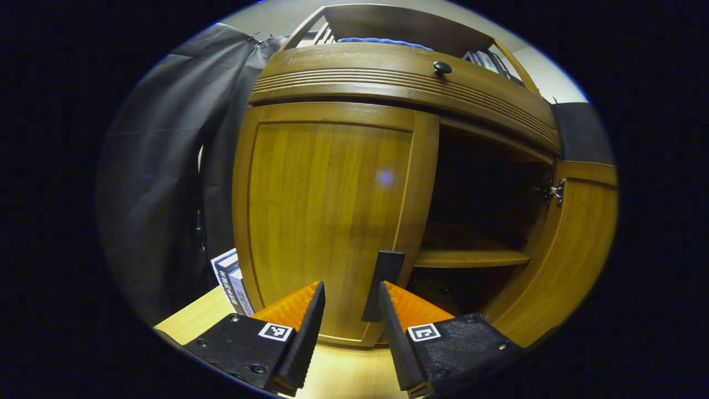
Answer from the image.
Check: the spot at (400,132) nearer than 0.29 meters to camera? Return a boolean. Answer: true
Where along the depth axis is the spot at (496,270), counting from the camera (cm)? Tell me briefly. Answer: The distance between the lens and the spot at (496,270) is 33.2 centimeters.
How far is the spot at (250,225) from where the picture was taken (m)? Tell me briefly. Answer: In this image, the depth of the spot at (250,225) is roughly 0.234 meters.
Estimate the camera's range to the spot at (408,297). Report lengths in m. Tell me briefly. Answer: In this image, the depth of the spot at (408,297) is roughly 0.109 meters.
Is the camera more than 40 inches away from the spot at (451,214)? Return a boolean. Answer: false
